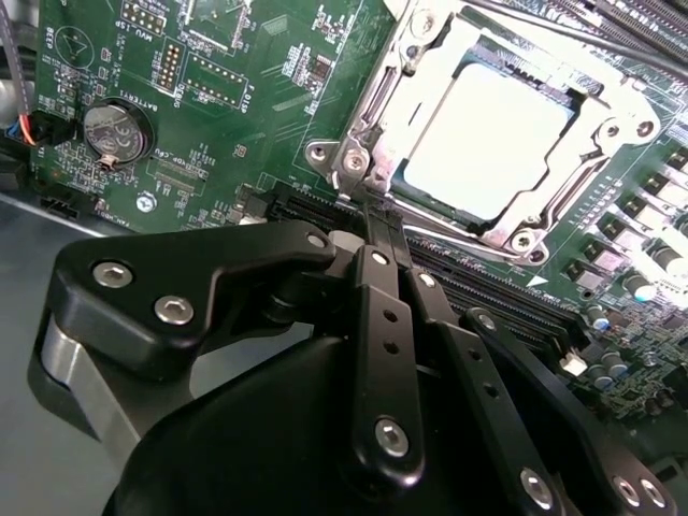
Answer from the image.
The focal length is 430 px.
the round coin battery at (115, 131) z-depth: 0.144 metres.
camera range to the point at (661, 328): 0.185 metres.
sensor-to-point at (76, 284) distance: 0.067 metres.
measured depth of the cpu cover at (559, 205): 0.151 metres.
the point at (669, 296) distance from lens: 0.176 metres.
